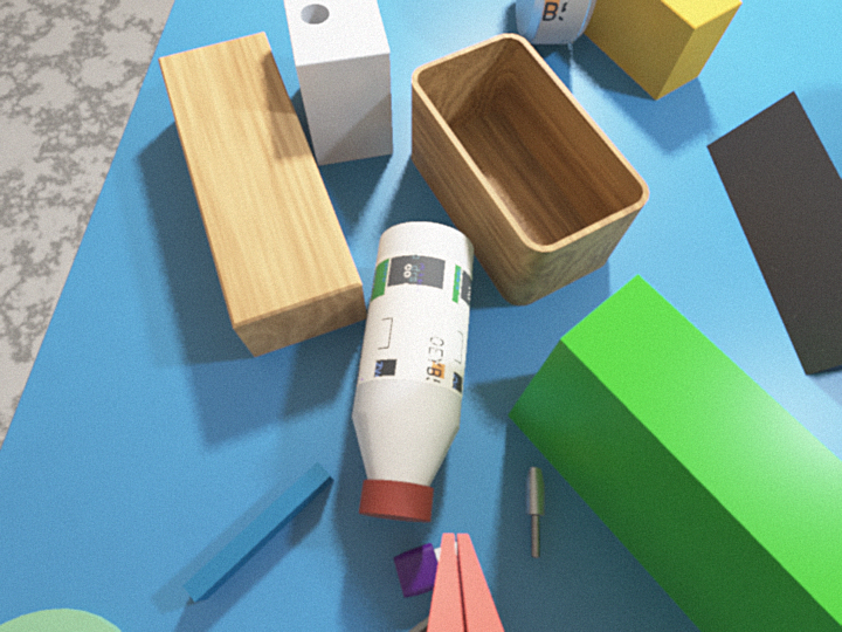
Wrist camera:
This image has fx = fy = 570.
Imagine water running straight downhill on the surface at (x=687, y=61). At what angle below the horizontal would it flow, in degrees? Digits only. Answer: 90
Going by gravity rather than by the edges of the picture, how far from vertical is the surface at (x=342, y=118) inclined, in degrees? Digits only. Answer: 0
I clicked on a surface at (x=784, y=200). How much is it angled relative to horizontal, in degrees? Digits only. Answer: 54
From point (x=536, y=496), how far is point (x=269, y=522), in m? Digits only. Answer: 0.12
